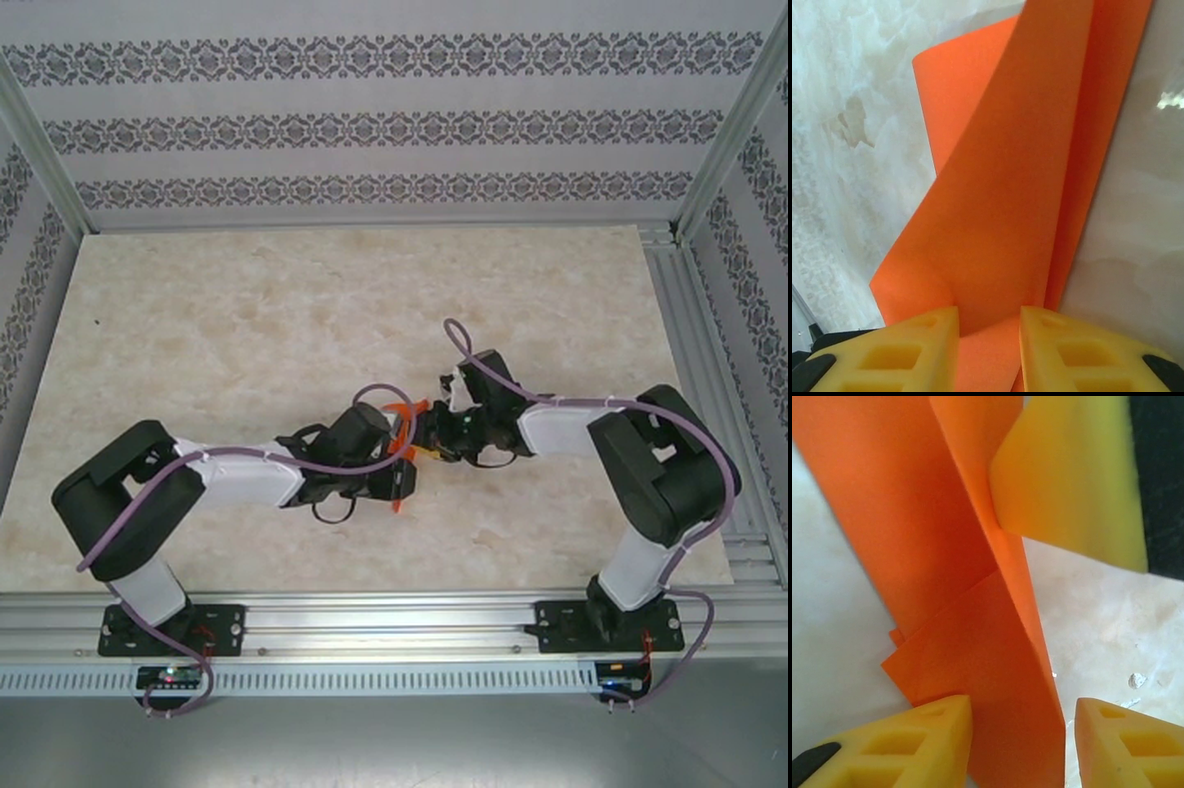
> What translation of the gripper, in its own frame, lands the fingertips on the orange paper located at 919,509? In m, please.
left 0.027m, up 0.055m, forward 0.015m
